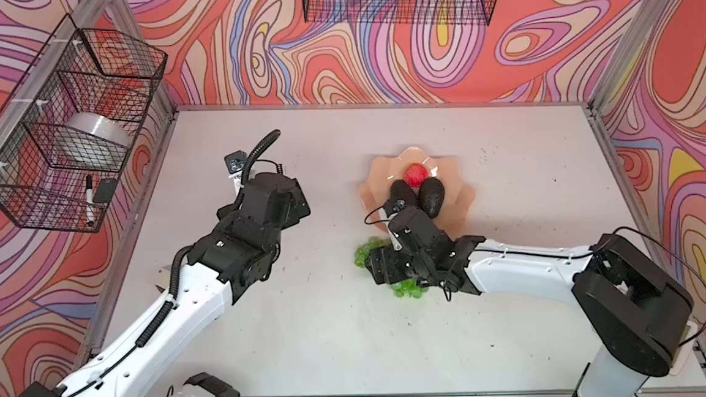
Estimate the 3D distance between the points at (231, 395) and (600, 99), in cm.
114.8
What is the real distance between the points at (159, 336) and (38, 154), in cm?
45.3
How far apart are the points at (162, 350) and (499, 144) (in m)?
0.92
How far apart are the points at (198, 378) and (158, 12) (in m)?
0.79
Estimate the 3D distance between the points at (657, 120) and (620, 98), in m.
0.17
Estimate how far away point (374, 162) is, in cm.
105.8
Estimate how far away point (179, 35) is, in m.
1.10
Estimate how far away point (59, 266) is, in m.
0.83
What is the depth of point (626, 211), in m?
1.04
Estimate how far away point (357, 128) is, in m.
1.27
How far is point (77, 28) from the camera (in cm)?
82.5
